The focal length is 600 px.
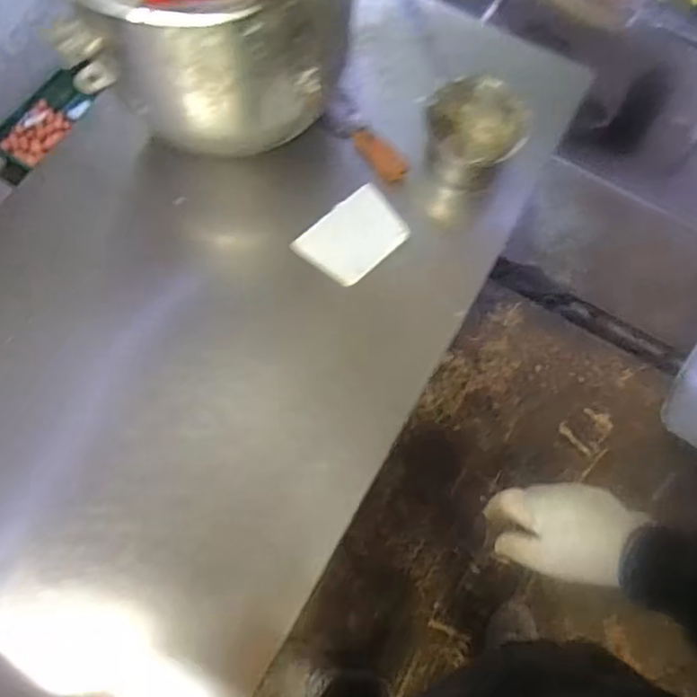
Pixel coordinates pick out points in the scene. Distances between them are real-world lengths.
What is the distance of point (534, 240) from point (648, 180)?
122.4cm

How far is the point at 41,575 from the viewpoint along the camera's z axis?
619 millimetres

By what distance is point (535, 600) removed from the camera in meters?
1.325

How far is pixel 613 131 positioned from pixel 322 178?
2.150 m

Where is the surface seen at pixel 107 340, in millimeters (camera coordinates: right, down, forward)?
(-299, -9, 740)

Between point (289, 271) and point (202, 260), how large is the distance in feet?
0.374

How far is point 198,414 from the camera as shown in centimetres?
70.1

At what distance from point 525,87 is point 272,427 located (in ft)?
1.998

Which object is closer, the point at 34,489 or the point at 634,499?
the point at 34,489

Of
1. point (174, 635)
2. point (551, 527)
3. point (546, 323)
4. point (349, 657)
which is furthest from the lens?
point (546, 323)

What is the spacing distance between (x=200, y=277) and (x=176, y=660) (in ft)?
1.472

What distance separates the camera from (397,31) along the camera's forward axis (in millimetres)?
890

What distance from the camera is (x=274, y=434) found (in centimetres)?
70.2

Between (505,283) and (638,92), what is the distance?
4.672 feet

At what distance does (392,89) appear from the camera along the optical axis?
2.923 feet

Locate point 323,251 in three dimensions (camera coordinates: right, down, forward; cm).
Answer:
(-3.1, -12.3, 75.1)

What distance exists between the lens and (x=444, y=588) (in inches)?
52.44

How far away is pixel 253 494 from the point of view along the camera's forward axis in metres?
0.679

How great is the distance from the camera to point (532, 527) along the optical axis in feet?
1.829

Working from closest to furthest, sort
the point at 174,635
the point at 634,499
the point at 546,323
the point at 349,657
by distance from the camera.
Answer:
the point at 174,635 < the point at 349,657 < the point at 634,499 < the point at 546,323

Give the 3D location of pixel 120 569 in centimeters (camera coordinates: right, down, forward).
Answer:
(-24.6, 23.8, 64.4)

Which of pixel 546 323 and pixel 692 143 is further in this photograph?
pixel 692 143

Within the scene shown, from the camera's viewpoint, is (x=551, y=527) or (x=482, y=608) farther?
(x=482, y=608)
